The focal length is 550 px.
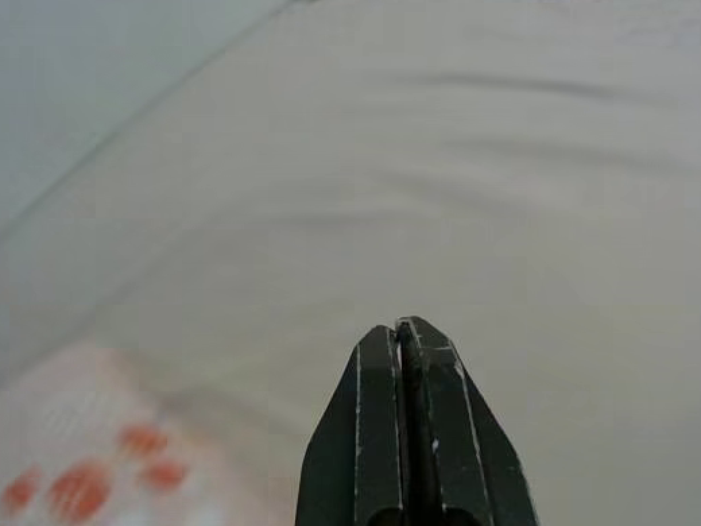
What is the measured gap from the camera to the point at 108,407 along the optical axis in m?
0.39

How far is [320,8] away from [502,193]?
596 millimetres

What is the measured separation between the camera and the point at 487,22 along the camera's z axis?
821mm

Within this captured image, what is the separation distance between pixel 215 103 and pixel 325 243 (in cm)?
40.3

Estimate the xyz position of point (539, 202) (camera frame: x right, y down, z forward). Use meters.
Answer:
(0.168, -0.053, 0.491)

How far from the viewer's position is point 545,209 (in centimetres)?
48.4

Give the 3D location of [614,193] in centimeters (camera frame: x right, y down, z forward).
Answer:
(22.9, -6.0, 47.9)

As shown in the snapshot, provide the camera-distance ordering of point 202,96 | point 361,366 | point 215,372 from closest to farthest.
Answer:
point 361,366 → point 215,372 → point 202,96

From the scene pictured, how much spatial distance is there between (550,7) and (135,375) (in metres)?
0.76

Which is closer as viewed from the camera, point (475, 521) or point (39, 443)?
point (475, 521)

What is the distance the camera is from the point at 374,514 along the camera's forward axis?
2.45 inches

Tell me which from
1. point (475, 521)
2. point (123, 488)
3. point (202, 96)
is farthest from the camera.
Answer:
point (202, 96)

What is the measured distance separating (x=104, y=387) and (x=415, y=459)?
398mm

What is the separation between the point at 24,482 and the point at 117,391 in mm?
95

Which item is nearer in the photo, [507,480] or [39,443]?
[507,480]

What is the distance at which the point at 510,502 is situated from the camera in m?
0.07

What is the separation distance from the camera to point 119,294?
22.57 inches

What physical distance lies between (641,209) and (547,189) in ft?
0.26

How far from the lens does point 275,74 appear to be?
0.83 meters

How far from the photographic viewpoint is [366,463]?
0.07 metres

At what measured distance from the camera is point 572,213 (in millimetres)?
474

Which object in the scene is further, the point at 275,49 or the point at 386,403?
the point at 275,49

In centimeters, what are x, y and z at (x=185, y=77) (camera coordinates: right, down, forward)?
(-26.1, -29.3, 89.2)
